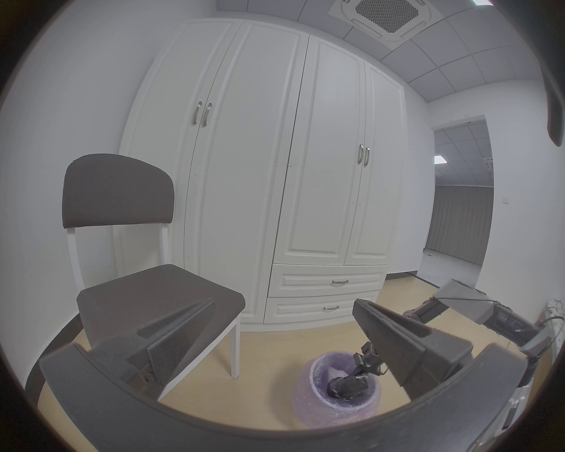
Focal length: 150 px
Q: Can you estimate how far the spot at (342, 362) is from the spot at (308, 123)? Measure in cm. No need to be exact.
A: 100 cm
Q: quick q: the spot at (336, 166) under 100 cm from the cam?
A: yep
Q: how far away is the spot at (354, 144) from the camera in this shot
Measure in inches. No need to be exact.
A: 27 in
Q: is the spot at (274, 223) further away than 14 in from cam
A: yep
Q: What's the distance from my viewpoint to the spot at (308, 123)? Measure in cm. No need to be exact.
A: 62 cm
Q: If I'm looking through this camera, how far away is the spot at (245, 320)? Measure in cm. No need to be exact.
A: 72 cm
